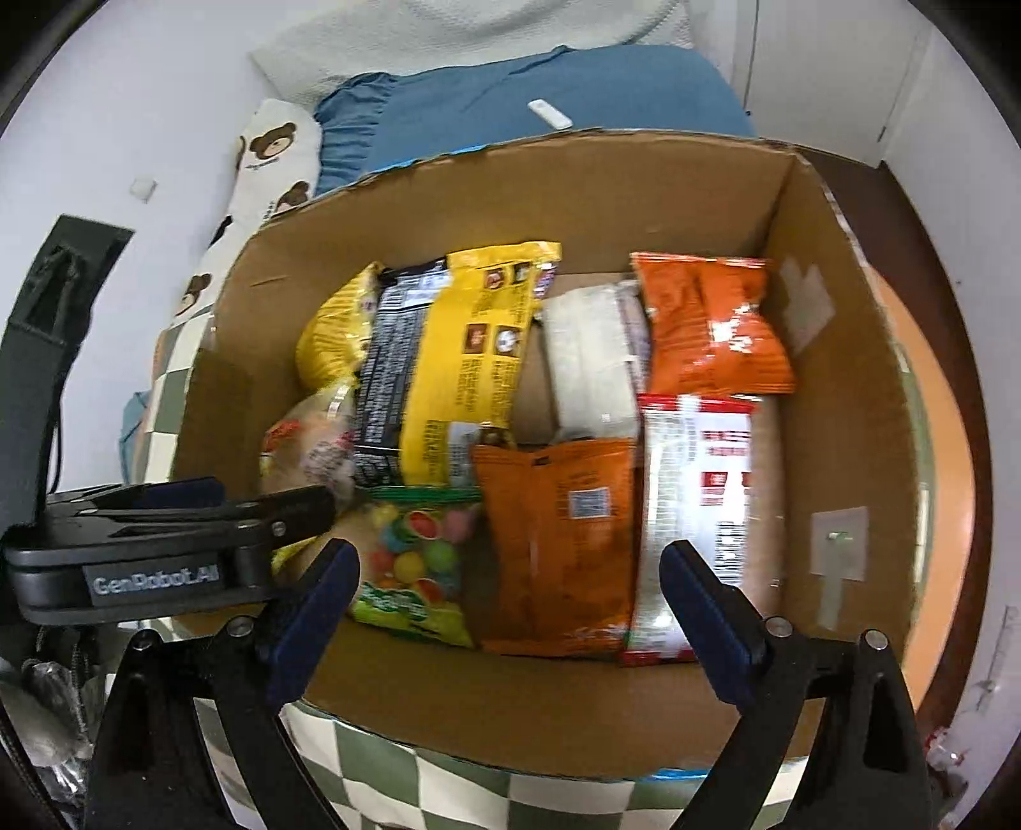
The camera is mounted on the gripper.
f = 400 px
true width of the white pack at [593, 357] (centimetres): 5.2
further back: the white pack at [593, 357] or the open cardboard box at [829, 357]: white pack
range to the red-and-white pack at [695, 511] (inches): 6.6
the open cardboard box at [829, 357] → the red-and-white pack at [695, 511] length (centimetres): 9.9
